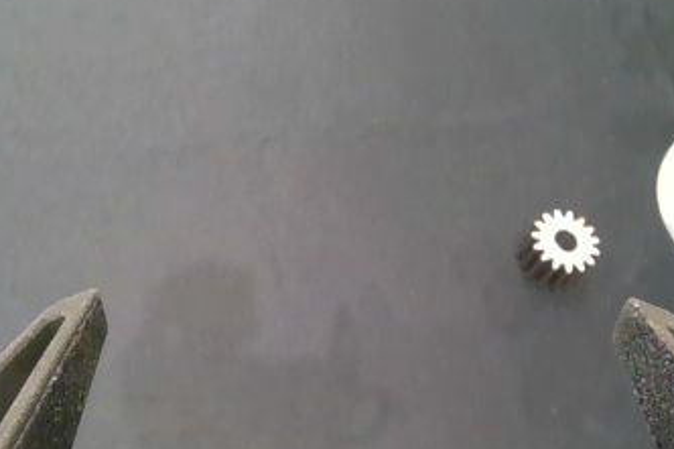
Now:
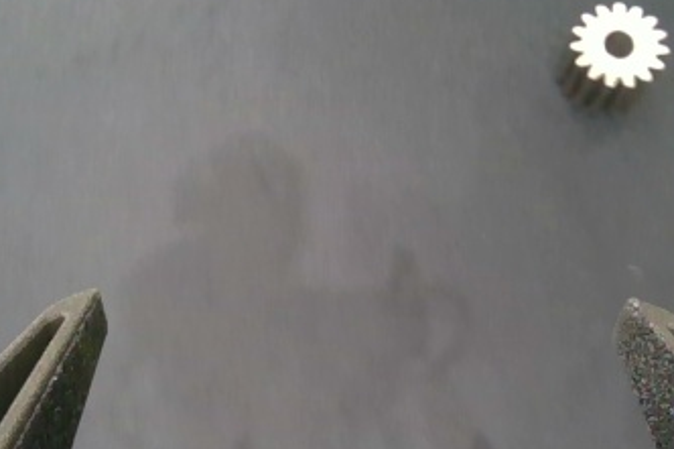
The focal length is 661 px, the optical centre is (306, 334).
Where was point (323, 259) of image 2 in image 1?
[314, 351]
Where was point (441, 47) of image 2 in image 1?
[435, 212]
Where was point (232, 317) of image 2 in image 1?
[231, 381]
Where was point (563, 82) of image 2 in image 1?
[522, 258]
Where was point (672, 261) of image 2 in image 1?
[583, 411]
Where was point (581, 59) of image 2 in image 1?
[537, 245]
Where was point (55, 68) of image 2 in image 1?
[132, 155]
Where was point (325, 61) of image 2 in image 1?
[345, 201]
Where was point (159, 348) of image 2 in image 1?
[165, 393]
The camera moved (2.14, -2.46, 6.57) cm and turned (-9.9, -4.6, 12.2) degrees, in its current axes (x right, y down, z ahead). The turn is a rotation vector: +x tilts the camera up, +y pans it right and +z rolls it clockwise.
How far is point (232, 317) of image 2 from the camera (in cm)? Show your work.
In image 1: (231, 381)
Lens distortion: small
Without the rotation = (231, 381) rotated by (9.9, 4.6, -12.2) degrees = (283, 276)
Parallax in x = 283 - 232 = 51 px
Pixels from centre = 283 - 306 = -23 px
Depth = (focal length * move right - pixels from centre * move ahead) / parallax = (661 * 2.14 - (-23) * 6.57) / 51 = (1414.54 - (-151.11)) / 51 = 1565.65 / 51 = 30.7 cm
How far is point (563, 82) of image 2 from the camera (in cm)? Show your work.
In image 1: (522, 258)
Lens distortion: small
Without the rotation = (522, 258) rotated by (9.9, 4.6, -12.2) degrees = (557, 81)
Parallax in x = 557 - 563 = -6 px, too small to triangulate
Estimated depth ≈ 31.7 cm
